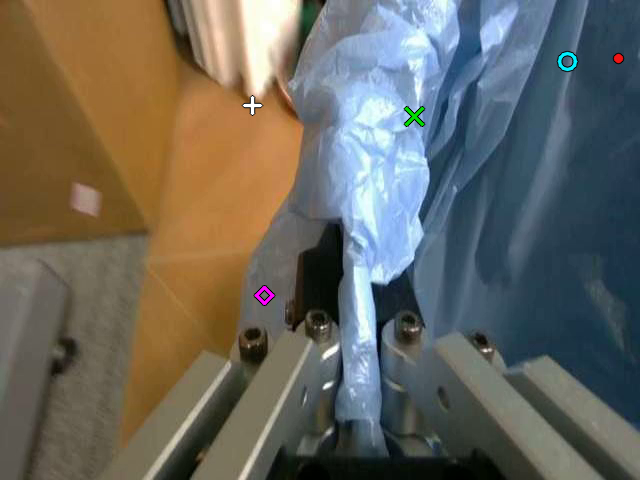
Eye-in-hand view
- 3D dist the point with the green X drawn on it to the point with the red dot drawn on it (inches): 4.8
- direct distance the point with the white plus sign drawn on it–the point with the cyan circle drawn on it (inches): 24.0
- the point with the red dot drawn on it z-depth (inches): 6.2
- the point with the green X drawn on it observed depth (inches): 4.8
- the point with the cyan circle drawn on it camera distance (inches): 6.5
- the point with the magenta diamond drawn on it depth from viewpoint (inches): 5.6
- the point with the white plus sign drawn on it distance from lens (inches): 27.3
